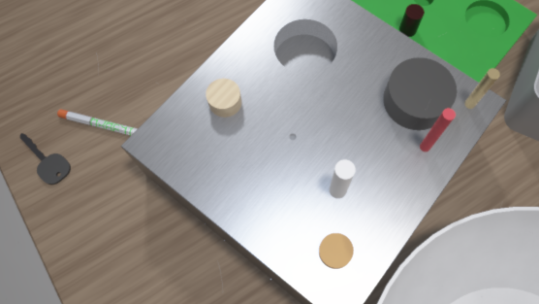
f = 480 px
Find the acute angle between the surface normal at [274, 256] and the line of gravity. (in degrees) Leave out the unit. 0
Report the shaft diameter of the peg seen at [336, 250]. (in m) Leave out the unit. 0.023
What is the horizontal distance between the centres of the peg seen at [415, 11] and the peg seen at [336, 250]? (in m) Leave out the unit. 0.218
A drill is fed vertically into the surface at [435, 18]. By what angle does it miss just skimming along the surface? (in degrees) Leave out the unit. 90
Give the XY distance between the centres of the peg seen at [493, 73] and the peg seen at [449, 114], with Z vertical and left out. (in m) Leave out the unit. 0.051
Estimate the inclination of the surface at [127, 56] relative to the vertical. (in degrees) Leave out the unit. 90
